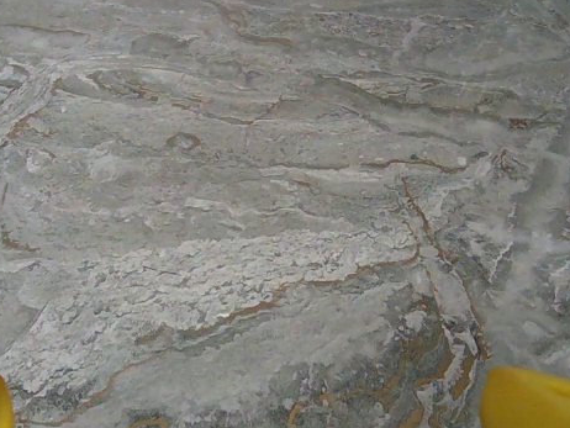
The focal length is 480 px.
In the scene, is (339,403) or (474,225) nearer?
(339,403)

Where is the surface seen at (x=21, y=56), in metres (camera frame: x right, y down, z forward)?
(-0.137, -0.082, 0.238)

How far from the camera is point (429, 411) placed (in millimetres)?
151

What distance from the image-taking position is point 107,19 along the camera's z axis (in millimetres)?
265

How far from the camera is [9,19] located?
25.7 cm

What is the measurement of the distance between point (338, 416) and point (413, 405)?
0.02 meters

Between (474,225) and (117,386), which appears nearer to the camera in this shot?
(117,386)

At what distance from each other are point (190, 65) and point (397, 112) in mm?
107

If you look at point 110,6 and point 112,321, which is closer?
point 112,321

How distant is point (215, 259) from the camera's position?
176 millimetres

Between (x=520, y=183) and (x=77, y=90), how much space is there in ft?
0.68

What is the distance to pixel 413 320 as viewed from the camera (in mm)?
170

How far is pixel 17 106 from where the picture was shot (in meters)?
0.21

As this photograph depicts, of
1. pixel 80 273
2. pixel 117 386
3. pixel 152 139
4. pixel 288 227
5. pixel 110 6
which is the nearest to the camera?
pixel 117 386

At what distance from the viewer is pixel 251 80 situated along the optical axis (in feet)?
0.80

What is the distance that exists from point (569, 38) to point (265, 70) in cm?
18.6

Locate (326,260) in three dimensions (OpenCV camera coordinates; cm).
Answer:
(1.5, 1.7, 18.1)

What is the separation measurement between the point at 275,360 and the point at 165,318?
3.9 centimetres

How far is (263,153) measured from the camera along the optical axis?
0.21 metres

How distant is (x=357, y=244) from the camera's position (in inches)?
7.37

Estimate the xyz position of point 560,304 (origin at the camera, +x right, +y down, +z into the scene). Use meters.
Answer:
(0.098, 0.032, 0.181)

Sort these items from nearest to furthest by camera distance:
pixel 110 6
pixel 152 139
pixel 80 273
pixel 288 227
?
pixel 80 273 < pixel 288 227 < pixel 152 139 < pixel 110 6
